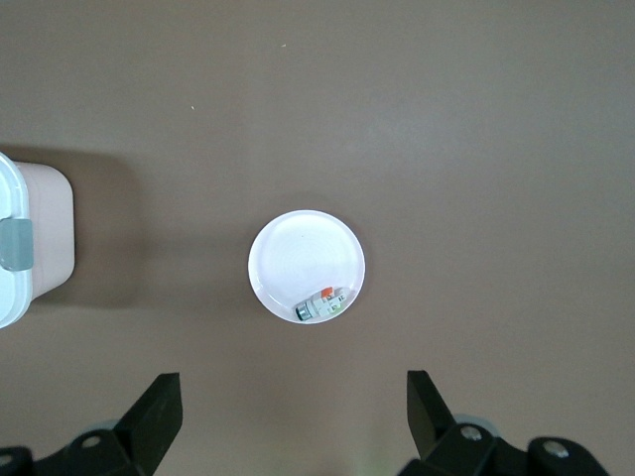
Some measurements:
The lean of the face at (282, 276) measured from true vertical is 87 deg.
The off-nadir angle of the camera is 9 deg.
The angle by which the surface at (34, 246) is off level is 70 deg.
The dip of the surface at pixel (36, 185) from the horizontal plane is 78 deg.
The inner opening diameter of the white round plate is 6.6 inches.
